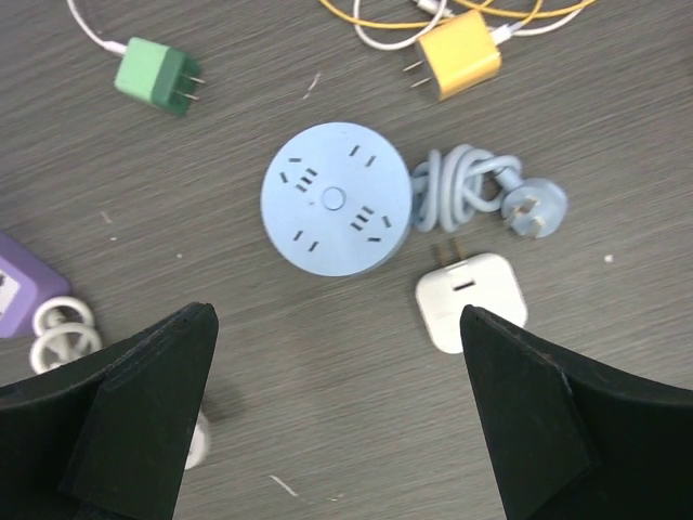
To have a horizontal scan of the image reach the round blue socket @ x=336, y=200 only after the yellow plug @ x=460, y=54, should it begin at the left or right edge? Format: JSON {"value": "right"}
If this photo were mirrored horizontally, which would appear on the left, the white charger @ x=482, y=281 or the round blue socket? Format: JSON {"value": "the white charger"}
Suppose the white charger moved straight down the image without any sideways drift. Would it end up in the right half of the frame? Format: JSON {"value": "yes"}
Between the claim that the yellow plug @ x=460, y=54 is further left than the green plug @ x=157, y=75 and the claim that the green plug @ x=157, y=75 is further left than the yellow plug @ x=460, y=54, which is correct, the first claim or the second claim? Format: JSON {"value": "the second claim"}
